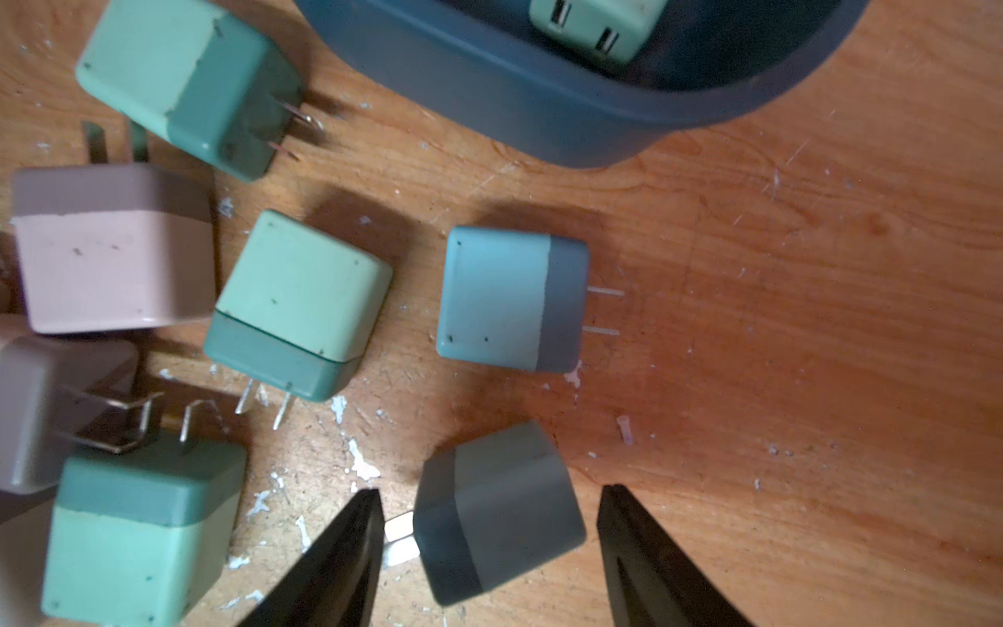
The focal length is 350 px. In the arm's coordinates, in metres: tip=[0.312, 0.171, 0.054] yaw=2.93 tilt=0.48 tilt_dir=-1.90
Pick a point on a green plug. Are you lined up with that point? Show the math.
Green plug: pixel (175, 64)
Going straight down, the gripper lands at: (492, 506)
Gap right in the picture ≈ -0.092 m
Gap up in the picture ≈ 0.115 m
Picture right, in the arm's axes = (cos(yaw), sin(yaw)) = (cos(2.93), sin(2.93)) = (-0.978, 0.210)
Picture up, in the arm's axes = (-sin(yaw), cos(yaw)) = (-0.210, -0.978)
Move = gap right × picture right + gap up × picture up = -0.092 × (-0.978, 0.210) + 0.115 × (-0.210, -0.978) = (0.066, -0.132) m
Goal = tip + move = (0.312, 0.171) + (0.066, -0.132) = (0.378, 0.039) m
Distance to move = √(0.066² + (-0.132)²) = 0.148 m
Lined up (within 0.02 m)? 0.148 ≥ 0.02, so no
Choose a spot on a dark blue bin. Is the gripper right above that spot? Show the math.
Dark blue bin: pixel (517, 79)
Going straight down, the gripper lands at: (492, 506)
Gap right in the picture ≈ 0.003 m
Gap up in the picture ≈ 0.094 m
Picture right, in the arm's axes = (cos(yaw), sin(yaw)) = (cos(2.93), sin(2.93)) = (-0.978, 0.210)
Picture up, in the arm's axes = (-sin(yaw), cos(yaw)) = (-0.210, -0.978)
Move = gap right × picture right + gap up × picture up = 0.003 × (-0.978, 0.210) + 0.094 × (-0.210, -0.978) = (-0.023, -0.091) m
Goal = tip + move = (0.312, 0.171) + (-0.023, -0.091) = (0.289, 0.080) m
Distance to move = √((-0.023)² + (-0.091)²) = 0.094 m
Lined up (within 0.02 m)? 0.094 ≥ 0.02, so no
